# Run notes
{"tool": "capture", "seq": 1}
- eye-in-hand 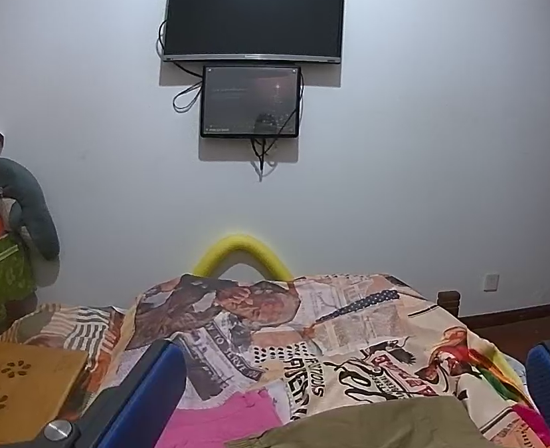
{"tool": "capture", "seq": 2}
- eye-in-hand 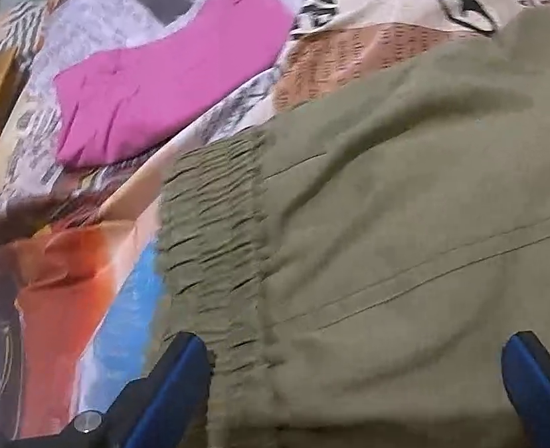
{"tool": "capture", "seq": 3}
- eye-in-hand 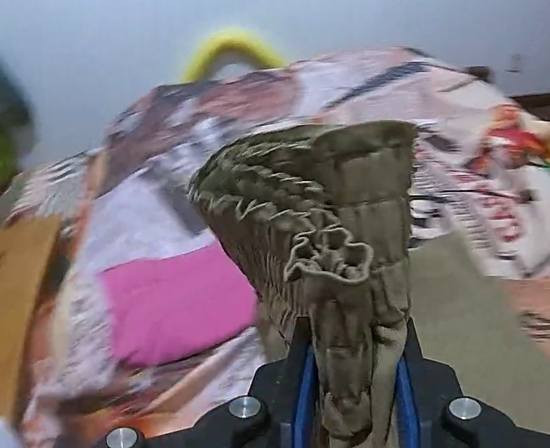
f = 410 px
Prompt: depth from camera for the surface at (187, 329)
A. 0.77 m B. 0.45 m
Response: B

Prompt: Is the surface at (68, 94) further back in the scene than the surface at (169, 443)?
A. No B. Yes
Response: B

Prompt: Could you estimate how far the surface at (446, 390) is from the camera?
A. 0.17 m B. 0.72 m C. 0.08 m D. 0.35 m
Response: C

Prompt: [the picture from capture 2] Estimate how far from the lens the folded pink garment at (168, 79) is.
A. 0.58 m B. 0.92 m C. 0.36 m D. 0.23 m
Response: C

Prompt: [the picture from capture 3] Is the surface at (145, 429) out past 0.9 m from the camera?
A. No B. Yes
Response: A

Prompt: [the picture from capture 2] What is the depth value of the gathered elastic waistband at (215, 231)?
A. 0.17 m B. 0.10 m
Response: A

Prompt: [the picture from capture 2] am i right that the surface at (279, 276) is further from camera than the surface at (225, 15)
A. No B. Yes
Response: A

